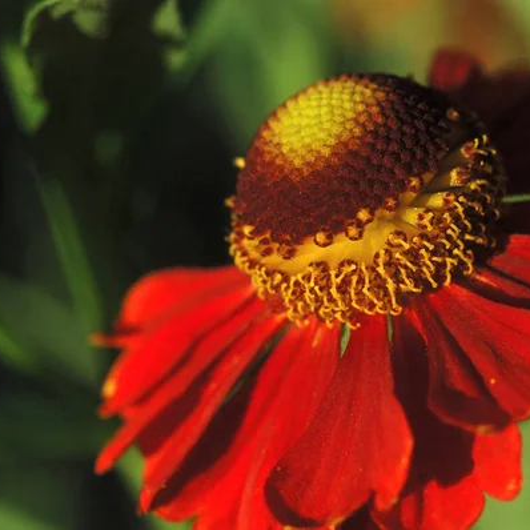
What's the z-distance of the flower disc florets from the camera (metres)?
around 0.096 meters
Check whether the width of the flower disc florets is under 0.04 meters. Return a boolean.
true
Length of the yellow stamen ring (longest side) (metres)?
around 0.017 meters
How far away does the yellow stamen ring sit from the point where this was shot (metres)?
around 0.097 meters
